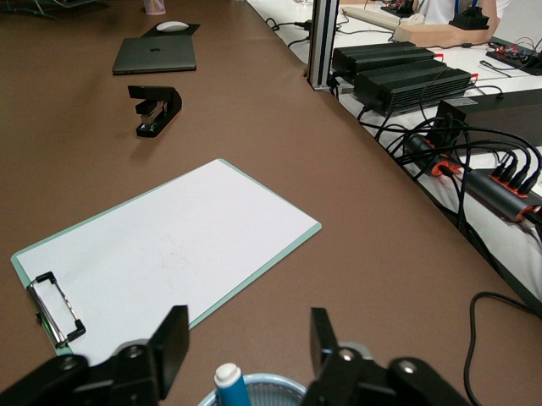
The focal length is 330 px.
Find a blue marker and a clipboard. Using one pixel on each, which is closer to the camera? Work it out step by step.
Blue marker: pixel (229, 380), depth ≈ 17.1 cm
Clipboard: pixel (189, 243), depth ≈ 40.1 cm
Comparison: 17.1 < 40.1
Closer: blue marker
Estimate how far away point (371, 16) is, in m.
1.366
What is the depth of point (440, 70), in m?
0.761
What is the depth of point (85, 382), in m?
0.103
